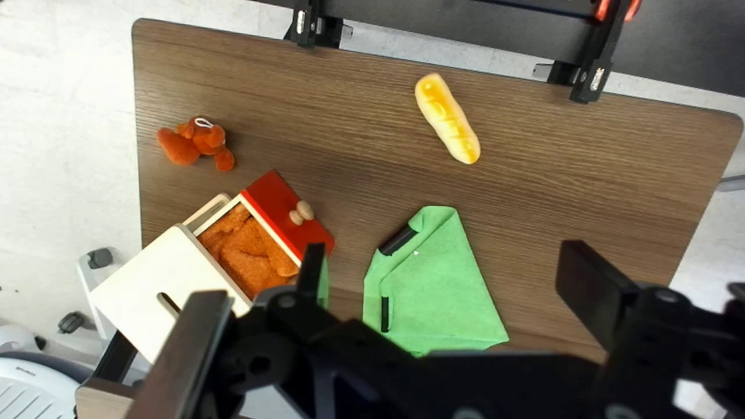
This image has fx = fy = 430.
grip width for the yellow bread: 1.2 in.
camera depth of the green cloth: 20.3 in.
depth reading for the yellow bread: 16.2 in.
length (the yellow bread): 3.8 in.
